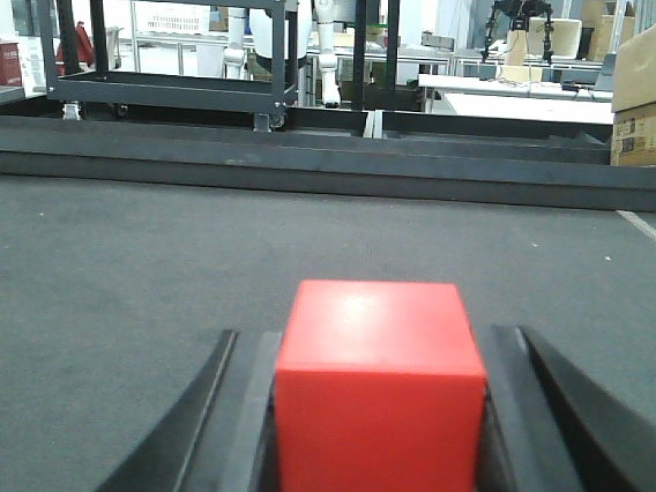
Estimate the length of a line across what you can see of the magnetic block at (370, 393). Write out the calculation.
True size ~ 3.2 cm
Opposite edges: (274, 393), (485, 393)
Apparent size = 485 - 274 = 211 px
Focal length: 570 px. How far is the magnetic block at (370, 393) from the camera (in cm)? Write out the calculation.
Distance from the camera = focal length * true size / apparent size = 570 * 3.2 / 211 = 8.6 cm
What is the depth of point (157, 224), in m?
0.82
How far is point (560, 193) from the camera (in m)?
0.99
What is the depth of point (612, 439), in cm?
7.4
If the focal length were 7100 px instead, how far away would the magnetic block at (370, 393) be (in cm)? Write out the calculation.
Distance from the camera = focal length * true size / apparent size = 7100 * 3.2 / 211 = 107.7 cm
